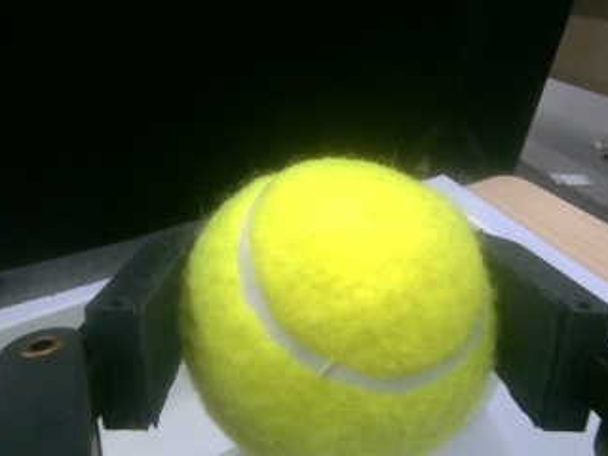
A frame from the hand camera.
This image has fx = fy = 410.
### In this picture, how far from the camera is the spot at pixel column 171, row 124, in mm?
Somewhere near 971 mm.

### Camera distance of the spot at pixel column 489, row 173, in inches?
Depth: 52.9 in.

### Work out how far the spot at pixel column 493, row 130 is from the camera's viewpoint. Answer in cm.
Somewhere near 128.5 cm.

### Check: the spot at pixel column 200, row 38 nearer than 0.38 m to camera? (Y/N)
N

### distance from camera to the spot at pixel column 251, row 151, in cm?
Looks like 110.4 cm.

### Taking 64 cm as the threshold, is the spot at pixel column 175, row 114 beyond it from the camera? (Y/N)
Y

